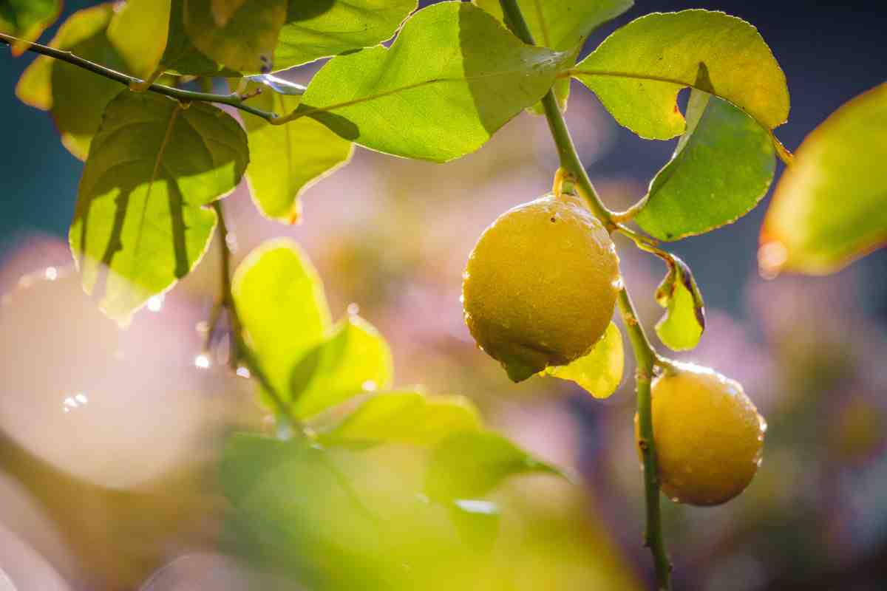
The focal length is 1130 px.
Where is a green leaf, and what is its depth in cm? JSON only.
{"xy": [151, 196], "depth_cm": 42.7}
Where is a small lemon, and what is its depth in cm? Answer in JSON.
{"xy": [540, 285], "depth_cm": 39.0}
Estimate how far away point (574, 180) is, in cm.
42.3
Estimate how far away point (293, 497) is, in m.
0.430
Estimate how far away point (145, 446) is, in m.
0.495
